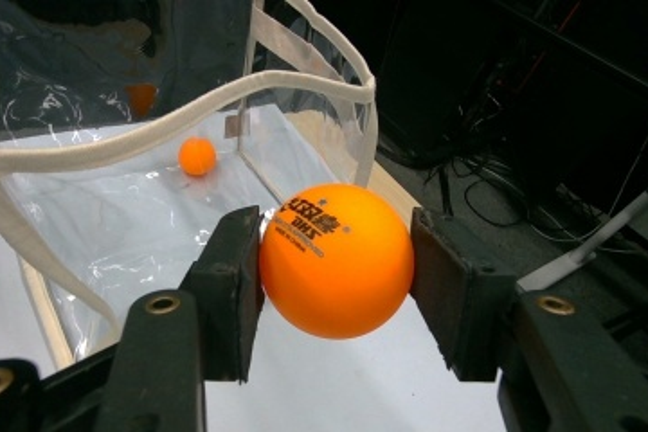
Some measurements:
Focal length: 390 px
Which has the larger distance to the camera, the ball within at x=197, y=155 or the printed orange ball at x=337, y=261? ball within
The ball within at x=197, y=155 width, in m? 0.040
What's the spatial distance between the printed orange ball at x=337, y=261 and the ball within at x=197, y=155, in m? 0.373
